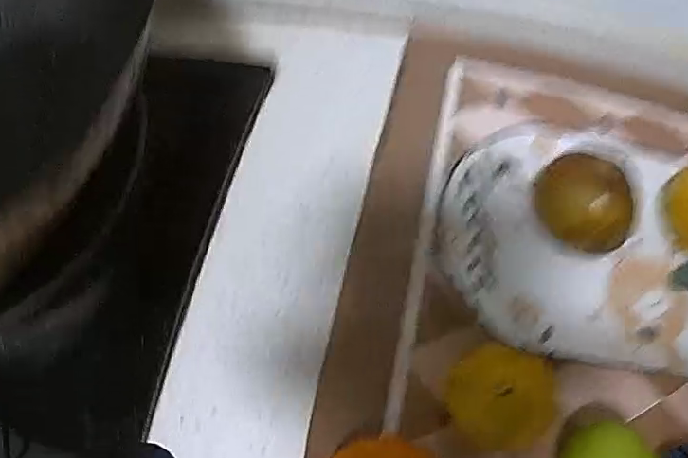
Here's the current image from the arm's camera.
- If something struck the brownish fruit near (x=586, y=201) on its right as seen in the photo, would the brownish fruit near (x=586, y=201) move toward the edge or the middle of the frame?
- The middle
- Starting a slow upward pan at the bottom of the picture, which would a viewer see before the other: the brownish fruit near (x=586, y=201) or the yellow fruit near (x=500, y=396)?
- The yellow fruit
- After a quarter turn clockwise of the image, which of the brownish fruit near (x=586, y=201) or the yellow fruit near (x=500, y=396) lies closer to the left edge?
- The yellow fruit
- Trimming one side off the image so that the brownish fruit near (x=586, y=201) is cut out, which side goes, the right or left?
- Right
